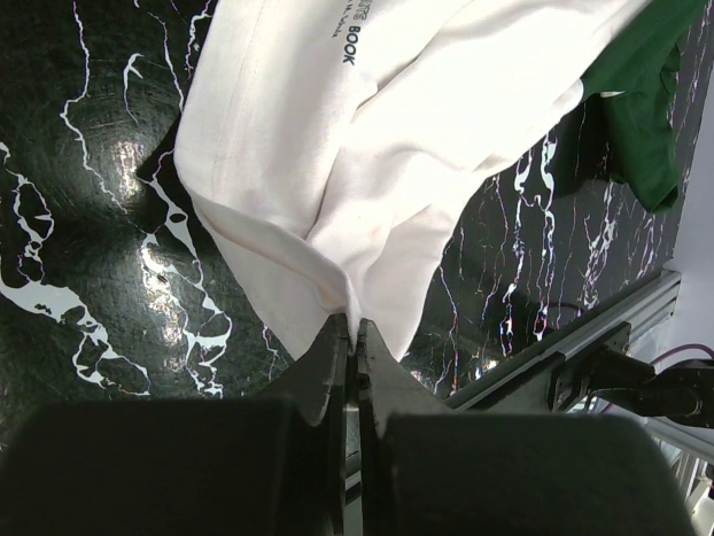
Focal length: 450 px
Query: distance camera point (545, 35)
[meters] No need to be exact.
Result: 0.30 m.
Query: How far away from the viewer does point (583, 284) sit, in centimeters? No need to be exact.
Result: 51 cm.
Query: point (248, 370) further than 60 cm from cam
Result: No.
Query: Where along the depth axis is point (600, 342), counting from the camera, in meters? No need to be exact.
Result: 0.57 m.
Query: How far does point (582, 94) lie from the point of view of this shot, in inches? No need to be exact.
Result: 14 in.
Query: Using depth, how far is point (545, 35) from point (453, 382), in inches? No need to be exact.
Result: 11 in.
